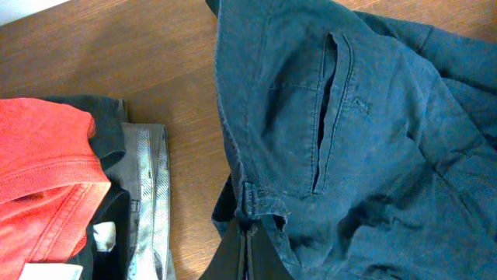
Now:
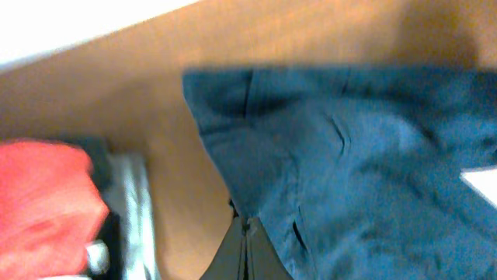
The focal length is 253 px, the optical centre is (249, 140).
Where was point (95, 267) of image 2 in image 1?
[103, 247]
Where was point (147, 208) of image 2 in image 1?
[165, 189]
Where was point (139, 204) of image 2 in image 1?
[155, 184]
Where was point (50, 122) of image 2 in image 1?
[71, 82]
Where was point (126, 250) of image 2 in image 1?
[135, 234]
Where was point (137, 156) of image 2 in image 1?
[157, 127]
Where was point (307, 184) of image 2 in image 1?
[362, 181]
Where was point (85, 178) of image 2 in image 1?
[85, 144]
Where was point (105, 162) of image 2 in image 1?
[117, 130]
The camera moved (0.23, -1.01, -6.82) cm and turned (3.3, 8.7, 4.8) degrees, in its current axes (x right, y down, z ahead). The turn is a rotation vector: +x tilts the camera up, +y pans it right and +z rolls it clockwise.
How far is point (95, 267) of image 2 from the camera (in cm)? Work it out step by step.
In image 1: (103, 247)
Lens distortion: small
Corrected for the turn = (103, 247) rotated by (-3.3, -8.7, -4.8) degrees = (53, 293)
Shift in x = 53 - 95 = -42 px
Pixels from centre = 53 - 249 = -196 px
Depth = (focal length * move right - pixels from centre * move ahead) / shift = (253 * 0.23 - (-196) * (-6.82)) / (-42) = (58.19 - 1336.72) / (-42) = -1278.53 / (-42) = 30.4 cm
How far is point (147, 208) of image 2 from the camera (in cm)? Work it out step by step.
In image 1: (165, 189)
Lens distortion: small
Corrected for the turn = (165, 189) rotated by (-3.3, -8.7, -4.8) degrees = (124, 217)
Shift in x = 124 - 147 = -23 px
Pixels from centre = 124 - 249 = -125 px
Depth = (focal length * move right - pixels from centre * move ahead) / shift = (253 * 0.23 - (-125) * (-6.82)) / (-23) = (58.19 - 852.5) / (-23) = -794.31 / (-23) = 34.5 cm
